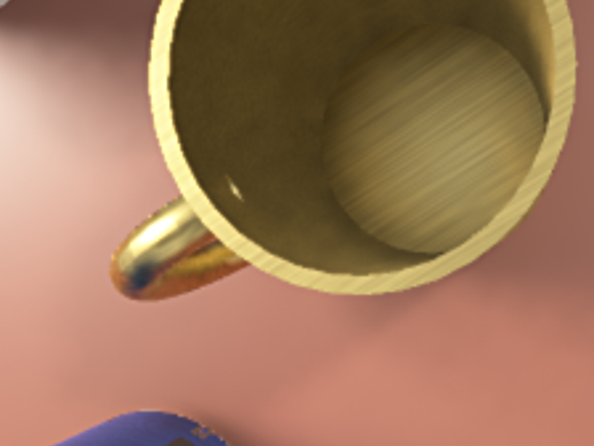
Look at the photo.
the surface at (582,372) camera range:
21 cm.
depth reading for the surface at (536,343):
22 cm.
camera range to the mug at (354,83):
23 cm.
